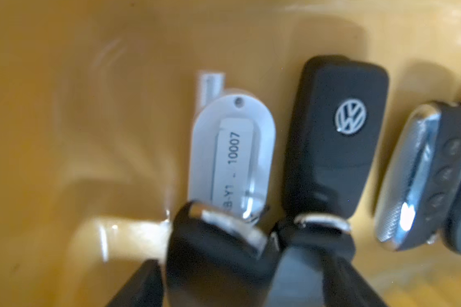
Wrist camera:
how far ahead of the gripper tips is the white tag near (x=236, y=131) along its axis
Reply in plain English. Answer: To be level with the white tag near (x=236, y=131), the gripper must still advance 0.5 in.
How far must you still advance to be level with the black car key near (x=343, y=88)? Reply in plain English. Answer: In the pointing direction, the distance still to close between the jaws and the black car key near (x=343, y=88) is 0.8 in.
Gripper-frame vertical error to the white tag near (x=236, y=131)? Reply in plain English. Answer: The up/down offset of the white tag near (x=236, y=131) from the tool axis, in the gripper's own frame, is 1.8 in up.
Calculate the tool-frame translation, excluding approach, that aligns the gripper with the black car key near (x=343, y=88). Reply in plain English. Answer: To line the gripper up with the black car key near (x=343, y=88) in its own frame, it should move 1.3 in right and 2.2 in up.
